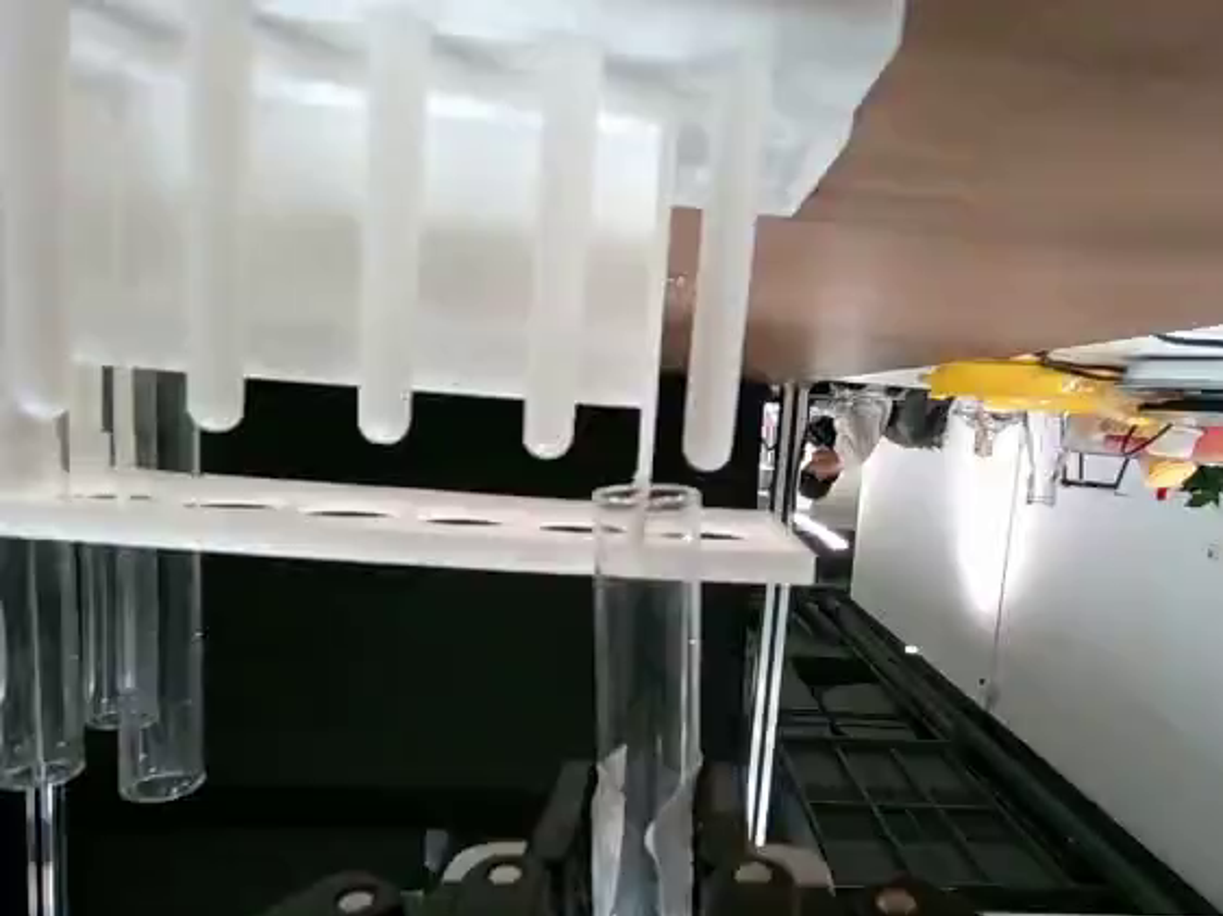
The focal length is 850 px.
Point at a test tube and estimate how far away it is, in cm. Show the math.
Location: (645, 523)
Edges: (599, 764), (699, 765)
Size in pixels = √((699 − 599)² + (765 − 764)²) = 100 px
Real size ≈ 1.7 cm
Depth = focal length × real size ÷ size in pixels = 850 × 1.7 ÷ 100 = 14.4 cm
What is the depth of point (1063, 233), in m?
0.26
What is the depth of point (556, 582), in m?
1.41
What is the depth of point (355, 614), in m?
1.37
